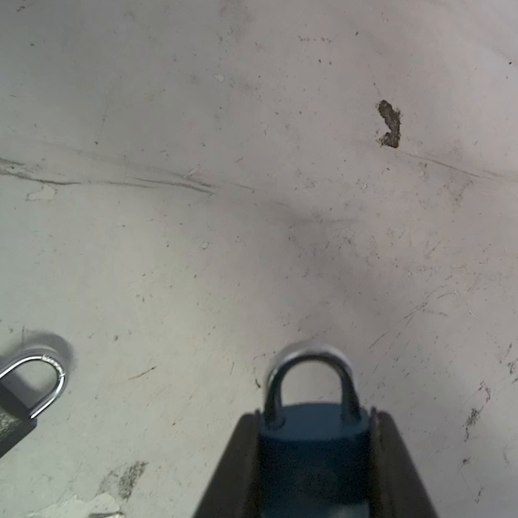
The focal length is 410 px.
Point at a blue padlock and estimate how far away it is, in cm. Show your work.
Pixel: (313, 436)
Edges: (259, 438), (369, 438)
Size in pixels = 369 - 259 = 110 px
Real size: about 2.2 cm
Depth = focal length * real size / size in pixels = 410 * 2.2 / 110 = 8.2 cm
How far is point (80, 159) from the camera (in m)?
0.19
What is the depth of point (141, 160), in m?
0.20
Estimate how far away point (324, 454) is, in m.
0.08
